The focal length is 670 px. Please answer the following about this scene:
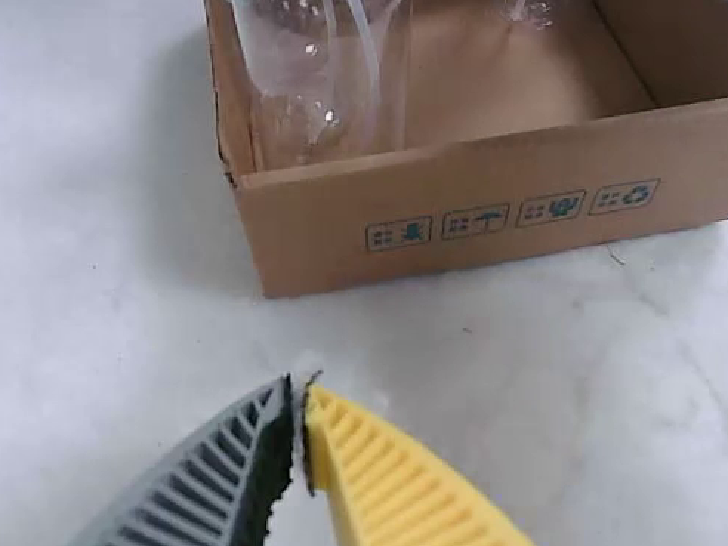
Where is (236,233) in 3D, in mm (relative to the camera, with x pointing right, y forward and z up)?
(-44, 231, 14)

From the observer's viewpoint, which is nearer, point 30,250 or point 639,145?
point 639,145

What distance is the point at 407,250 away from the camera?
0.20 m

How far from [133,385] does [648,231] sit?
168 mm

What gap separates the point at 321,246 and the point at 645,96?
0.15m

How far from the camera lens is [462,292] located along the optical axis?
0.690 feet

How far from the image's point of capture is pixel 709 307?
0.666 ft

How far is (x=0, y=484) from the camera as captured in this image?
0.18 metres

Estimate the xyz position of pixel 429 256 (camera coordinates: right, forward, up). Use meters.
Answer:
(0.020, 0.208, 0.005)

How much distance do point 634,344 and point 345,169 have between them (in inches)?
3.87

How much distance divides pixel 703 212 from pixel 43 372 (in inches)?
8.36

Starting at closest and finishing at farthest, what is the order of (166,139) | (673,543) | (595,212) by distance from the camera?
(673,543) < (595,212) < (166,139)

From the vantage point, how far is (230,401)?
190 millimetres

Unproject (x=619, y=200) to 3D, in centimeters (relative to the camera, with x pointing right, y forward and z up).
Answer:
(7.6, 20.3, 2.2)

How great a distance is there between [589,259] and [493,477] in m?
0.08

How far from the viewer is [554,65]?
26.8cm

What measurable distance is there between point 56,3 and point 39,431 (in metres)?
0.23

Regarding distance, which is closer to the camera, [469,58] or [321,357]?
[321,357]

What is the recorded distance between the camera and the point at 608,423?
0.586 ft

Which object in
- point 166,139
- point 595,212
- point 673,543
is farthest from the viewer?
point 166,139

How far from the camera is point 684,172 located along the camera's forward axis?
0.20 m

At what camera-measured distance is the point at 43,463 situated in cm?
18.5

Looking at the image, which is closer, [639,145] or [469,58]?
[639,145]
